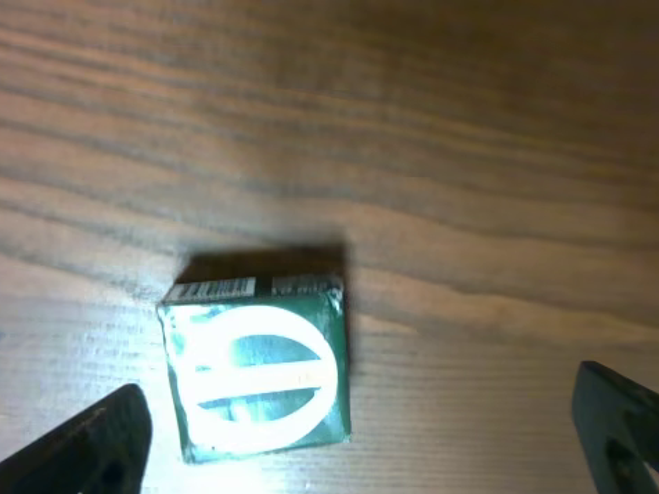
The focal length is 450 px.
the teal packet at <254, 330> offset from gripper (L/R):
Left: 3 centimetres
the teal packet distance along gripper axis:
5 centimetres
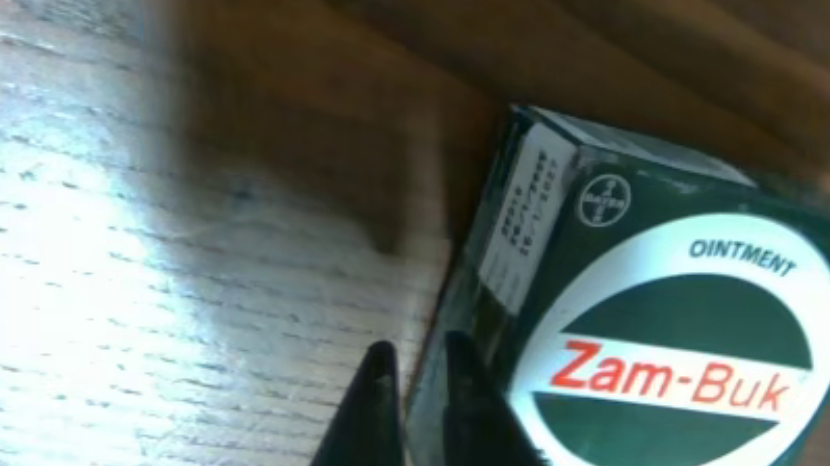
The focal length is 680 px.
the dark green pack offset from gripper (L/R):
Right: 4 centimetres
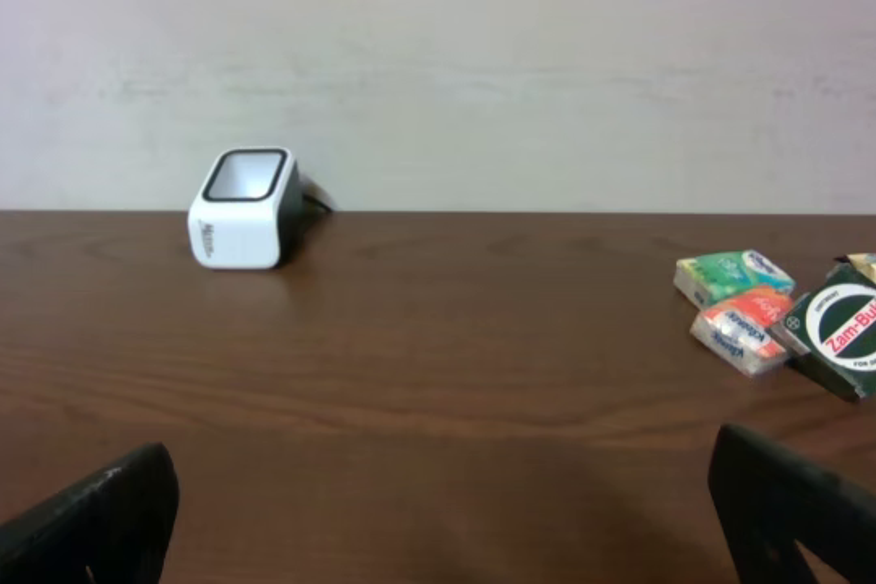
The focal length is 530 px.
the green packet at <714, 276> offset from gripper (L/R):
Right: 23 centimetres
